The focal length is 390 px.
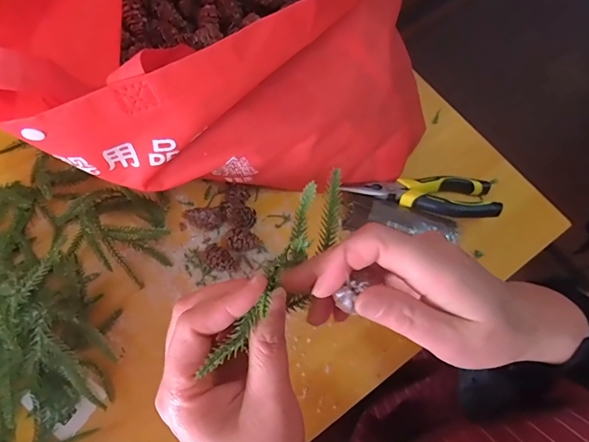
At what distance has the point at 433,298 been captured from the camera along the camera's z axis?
0.187 m

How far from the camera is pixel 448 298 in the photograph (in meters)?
0.185

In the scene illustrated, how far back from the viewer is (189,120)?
26.8 centimetres

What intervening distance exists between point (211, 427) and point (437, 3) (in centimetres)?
88.5

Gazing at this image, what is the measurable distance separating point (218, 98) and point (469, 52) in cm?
75.7

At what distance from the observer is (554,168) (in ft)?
2.912

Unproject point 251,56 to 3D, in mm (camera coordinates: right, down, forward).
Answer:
(-27, -104, 249)

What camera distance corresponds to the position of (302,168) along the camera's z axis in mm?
354

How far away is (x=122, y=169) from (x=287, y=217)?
17.0 cm

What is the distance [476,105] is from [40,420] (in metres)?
0.994

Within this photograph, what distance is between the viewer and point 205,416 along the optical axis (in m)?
0.176

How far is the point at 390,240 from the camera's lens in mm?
183

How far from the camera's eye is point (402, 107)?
37.5 centimetres

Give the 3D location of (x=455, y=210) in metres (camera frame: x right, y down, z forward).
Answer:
(0.157, -0.010, 0.382)

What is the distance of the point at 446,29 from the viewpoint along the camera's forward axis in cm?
83.8

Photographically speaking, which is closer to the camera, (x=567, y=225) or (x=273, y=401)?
(x=273, y=401)

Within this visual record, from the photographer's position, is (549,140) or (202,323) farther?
(549,140)

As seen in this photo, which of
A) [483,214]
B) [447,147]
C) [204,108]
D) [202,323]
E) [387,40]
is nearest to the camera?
[202,323]

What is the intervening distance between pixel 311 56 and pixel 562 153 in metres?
0.751

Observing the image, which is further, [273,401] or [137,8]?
[137,8]

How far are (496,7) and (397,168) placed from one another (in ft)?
1.544

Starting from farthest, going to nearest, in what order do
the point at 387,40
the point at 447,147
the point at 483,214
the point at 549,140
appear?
1. the point at 549,140
2. the point at 447,147
3. the point at 483,214
4. the point at 387,40

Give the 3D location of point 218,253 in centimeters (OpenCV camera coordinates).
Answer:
(-7.2, 3.1, 37.0)
